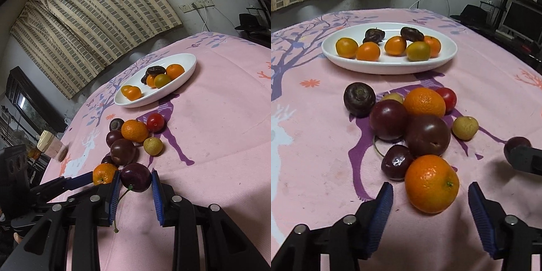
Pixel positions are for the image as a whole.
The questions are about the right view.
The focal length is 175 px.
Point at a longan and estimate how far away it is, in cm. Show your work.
Pixel: (465, 127)
Edges: (457, 138), (472, 117)
Size in the image = sqrt((472 - 457)^2 + (138 - 117)^2) = 26 px
Physical size ≈ 2.7 cm
Depth = focal length * physical size / size in the image = 175 * 2.7 / 26 = 18.2 cm
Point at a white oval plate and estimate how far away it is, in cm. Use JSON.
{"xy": [386, 69], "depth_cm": 21.0}
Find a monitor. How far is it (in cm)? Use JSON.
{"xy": [529, 22], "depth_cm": 100.0}
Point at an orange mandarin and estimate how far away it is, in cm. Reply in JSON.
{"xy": [431, 183], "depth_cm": 11.2}
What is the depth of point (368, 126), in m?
0.18
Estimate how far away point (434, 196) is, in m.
0.11
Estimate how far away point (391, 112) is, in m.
0.15
